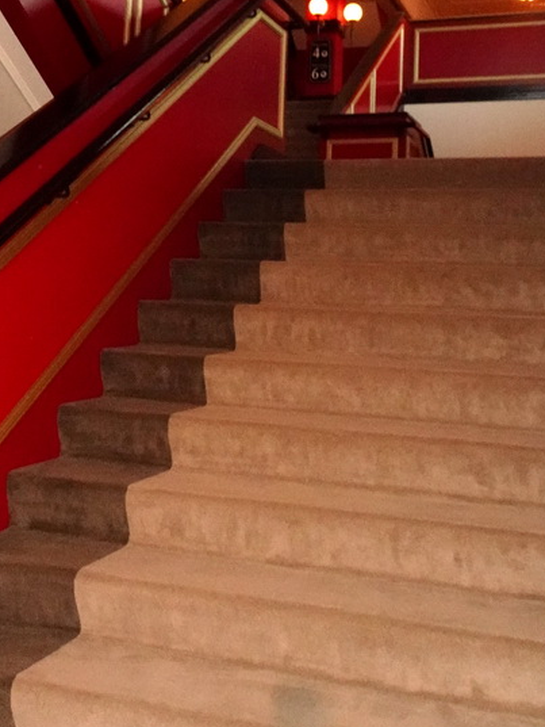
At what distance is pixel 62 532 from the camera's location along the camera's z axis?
2866mm

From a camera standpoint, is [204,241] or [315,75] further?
[315,75]

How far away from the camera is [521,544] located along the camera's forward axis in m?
2.45

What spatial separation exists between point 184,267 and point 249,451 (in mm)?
1099

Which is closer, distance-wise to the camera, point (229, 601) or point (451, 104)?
point (229, 601)

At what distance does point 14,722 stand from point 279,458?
1021mm

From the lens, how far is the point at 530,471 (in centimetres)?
266

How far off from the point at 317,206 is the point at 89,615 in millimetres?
2137

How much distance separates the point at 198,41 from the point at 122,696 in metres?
2.68

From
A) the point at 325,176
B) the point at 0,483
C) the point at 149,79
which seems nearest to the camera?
the point at 0,483

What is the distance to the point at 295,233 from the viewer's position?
3931mm

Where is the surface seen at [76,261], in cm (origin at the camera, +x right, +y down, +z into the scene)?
(-67, -34, 324)

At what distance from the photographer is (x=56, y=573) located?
2595 millimetres

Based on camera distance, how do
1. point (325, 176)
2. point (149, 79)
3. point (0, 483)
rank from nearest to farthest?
1. point (0, 483)
2. point (149, 79)
3. point (325, 176)

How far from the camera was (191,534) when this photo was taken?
9.01 feet

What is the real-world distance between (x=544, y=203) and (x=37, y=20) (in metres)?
2.11

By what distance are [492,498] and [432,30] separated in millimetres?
7360

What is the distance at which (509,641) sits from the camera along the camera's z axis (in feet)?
7.33

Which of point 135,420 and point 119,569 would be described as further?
point 135,420

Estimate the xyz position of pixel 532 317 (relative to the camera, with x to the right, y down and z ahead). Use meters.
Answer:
(0.86, -0.16, 3.27)

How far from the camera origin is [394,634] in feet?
7.55

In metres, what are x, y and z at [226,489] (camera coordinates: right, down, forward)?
(-0.13, 0.35, 2.83)

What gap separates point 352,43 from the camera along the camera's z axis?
48.2 feet
